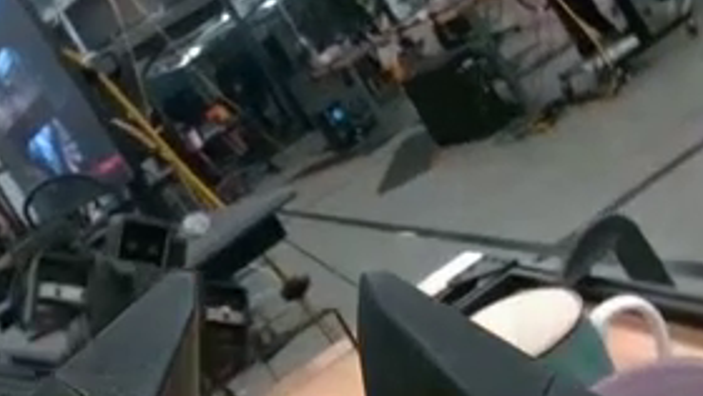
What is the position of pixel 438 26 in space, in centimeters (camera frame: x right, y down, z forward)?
(46.4, -96.2, 468.7)

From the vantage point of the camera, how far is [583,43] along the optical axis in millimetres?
4461

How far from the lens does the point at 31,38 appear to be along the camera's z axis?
1.146 m

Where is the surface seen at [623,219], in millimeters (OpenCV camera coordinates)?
(247, 19, 815)

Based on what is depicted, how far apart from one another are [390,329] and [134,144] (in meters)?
1.090

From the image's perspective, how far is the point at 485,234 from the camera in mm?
3475

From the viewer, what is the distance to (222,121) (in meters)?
4.912

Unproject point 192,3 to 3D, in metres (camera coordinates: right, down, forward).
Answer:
(-0.963, -1.172, 4.823)

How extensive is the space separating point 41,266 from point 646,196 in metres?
2.792

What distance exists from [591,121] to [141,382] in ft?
14.044

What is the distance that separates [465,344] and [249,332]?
621 mm

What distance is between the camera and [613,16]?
4.408 m

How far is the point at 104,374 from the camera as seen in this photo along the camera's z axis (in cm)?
7.4

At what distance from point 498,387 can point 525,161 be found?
4.097 metres

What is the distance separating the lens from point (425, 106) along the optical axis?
15.811ft

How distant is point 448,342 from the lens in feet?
0.280

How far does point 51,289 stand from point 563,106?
4253mm

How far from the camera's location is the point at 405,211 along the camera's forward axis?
432.0cm
